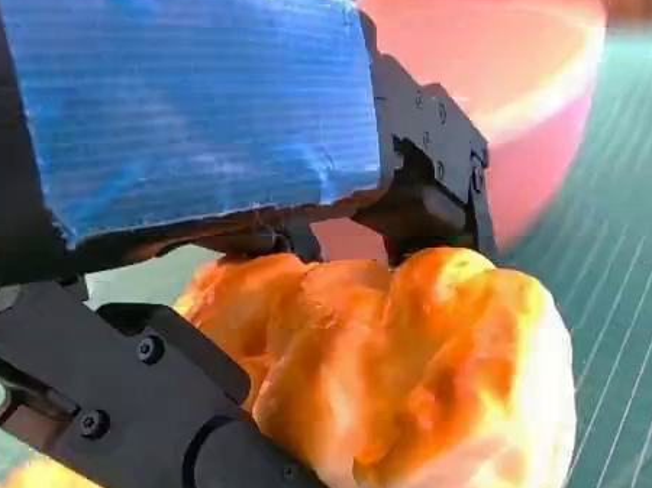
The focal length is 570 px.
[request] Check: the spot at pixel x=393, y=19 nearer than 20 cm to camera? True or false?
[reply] false
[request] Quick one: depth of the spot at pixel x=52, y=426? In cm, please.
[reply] 7.6 cm
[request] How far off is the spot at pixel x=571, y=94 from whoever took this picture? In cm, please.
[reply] 20.1 cm
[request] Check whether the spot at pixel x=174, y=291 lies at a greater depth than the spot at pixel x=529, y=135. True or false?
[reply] true
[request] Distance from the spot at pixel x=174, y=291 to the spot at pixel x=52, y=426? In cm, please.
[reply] 26.3 cm
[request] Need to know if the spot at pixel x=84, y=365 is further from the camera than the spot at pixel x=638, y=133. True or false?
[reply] false
